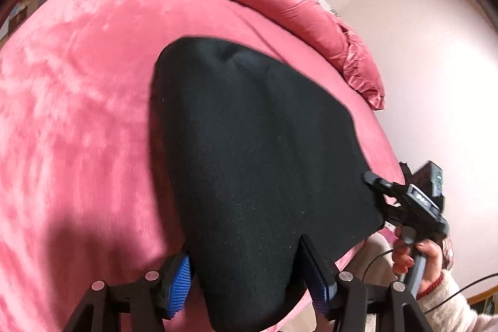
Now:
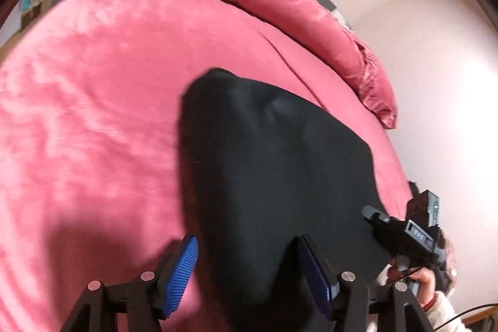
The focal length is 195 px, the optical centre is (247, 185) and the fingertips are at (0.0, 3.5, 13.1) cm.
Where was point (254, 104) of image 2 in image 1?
[217, 56]
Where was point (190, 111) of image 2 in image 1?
[159, 70]
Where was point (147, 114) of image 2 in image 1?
[123, 77]
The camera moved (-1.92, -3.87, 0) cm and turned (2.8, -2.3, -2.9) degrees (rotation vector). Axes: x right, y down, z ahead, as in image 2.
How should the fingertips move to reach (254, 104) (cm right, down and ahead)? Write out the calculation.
Match in image 1: (217, 56)
Lens distortion: too large to triangulate
Depth by eye: about 15.9 cm
Right of the camera: about 0.7 cm
Down from the camera: about -7.0 cm
Offset = (right, down, depth) - fingertips = (0.7, -7.0, 15.9) - (0.0, 3.5, 13.1) = (0.7, -10.5, 2.8) cm
Between the fingers? no
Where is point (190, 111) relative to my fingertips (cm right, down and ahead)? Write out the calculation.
Match in image 1: (159, 70)
Lens distortion: too large to triangulate
Depth by eye: about 15.7 cm
Right of the camera: about -4.9 cm
Down from the camera: about -6.4 cm
Offset = (right, down, depth) - fingertips = (-4.9, -6.4, 15.7) - (0.0, 3.5, 13.1) = (-4.9, -9.9, 2.6) cm
Between the fingers? no
